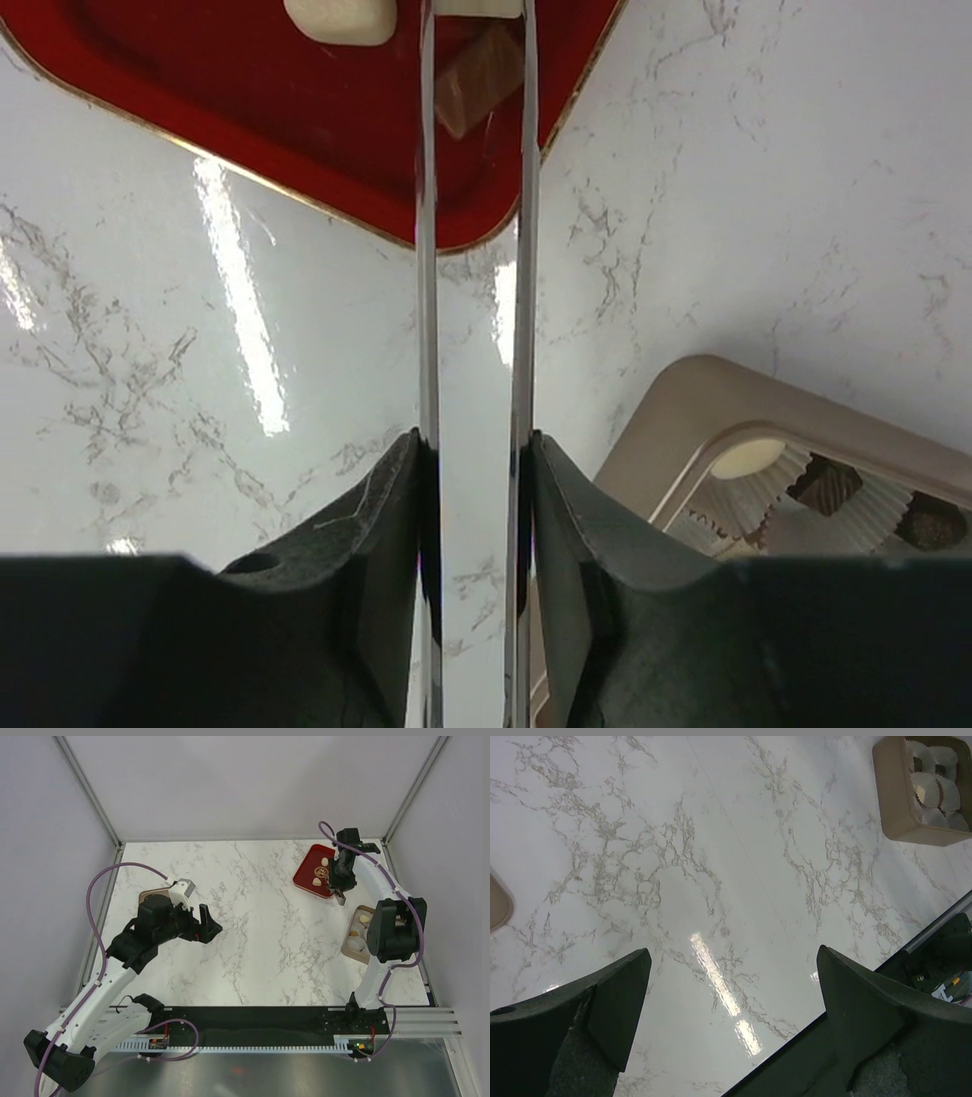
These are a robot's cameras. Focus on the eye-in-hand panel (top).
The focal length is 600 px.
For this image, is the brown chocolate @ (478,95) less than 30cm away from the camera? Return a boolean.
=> True
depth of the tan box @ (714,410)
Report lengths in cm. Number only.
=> 21.6
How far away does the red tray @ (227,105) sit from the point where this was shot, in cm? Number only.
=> 19.8
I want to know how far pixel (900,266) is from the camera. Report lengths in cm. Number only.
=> 23.6
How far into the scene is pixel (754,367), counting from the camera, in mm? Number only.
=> 255
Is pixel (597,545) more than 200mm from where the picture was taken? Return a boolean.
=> False
